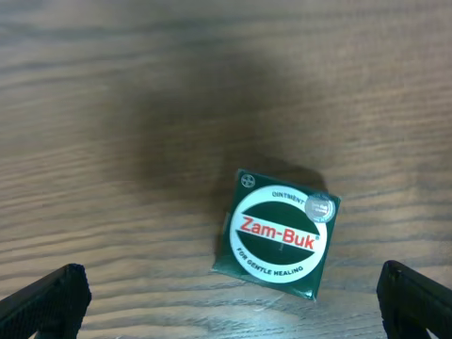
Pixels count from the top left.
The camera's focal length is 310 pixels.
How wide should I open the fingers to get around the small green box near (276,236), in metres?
0.060 m
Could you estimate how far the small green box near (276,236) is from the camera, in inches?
6.9 in
